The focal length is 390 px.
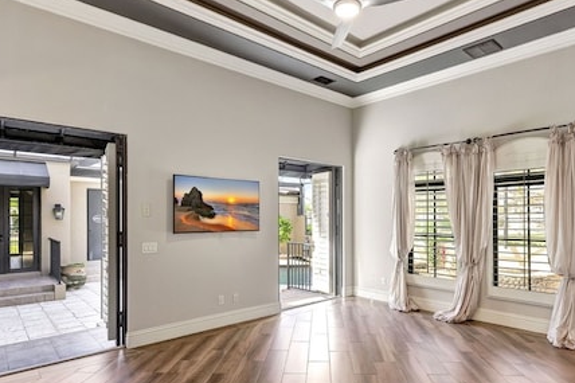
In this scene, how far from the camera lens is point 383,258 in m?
6.38

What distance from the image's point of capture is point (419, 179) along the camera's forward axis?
235 inches

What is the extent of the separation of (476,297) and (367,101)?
3.69m

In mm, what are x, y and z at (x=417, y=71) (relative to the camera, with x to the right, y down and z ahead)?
(1946, -1764, 5763)

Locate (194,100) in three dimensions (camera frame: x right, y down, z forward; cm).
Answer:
(-116, -114, 504)

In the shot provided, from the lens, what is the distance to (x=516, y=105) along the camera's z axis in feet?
16.1

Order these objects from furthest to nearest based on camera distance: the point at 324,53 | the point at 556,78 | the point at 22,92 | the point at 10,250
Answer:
the point at 10,250
the point at 324,53
the point at 556,78
the point at 22,92

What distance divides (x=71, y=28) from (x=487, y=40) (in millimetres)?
4679

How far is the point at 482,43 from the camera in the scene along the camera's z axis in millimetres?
4819

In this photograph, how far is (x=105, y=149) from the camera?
4606 millimetres

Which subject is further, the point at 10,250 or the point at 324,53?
the point at 10,250

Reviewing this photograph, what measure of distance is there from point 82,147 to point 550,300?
229 inches

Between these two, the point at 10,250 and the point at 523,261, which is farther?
the point at 10,250

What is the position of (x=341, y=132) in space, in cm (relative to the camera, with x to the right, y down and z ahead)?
(99, -103, 689)

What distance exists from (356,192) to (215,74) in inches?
124

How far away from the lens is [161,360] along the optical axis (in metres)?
3.90

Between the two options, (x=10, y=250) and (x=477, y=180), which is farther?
(x=10, y=250)

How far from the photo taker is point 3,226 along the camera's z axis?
8909 millimetres

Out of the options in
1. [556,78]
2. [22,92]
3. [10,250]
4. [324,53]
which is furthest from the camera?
[10,250]

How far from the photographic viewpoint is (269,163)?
18.9 feet

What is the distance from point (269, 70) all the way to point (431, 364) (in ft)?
14.4

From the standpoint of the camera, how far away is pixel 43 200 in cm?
952

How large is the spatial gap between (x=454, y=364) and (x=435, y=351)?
0.39m
